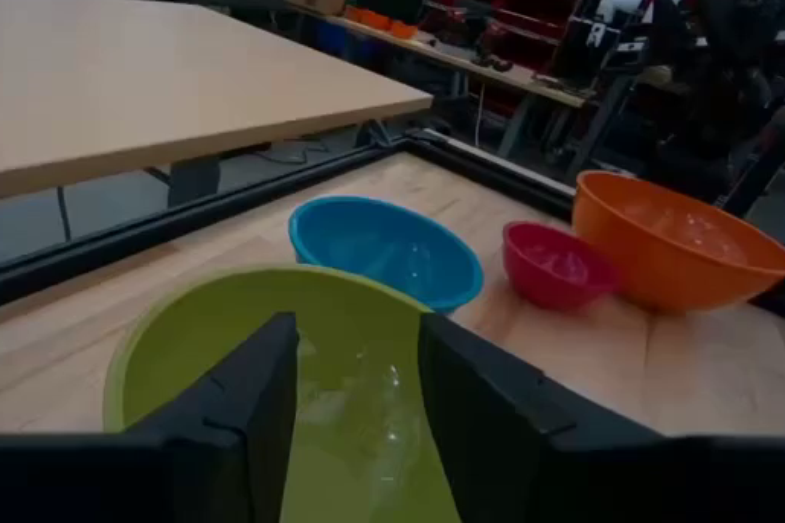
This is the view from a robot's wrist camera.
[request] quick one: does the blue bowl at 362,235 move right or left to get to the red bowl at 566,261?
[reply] right
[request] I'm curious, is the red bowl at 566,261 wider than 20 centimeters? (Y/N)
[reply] N
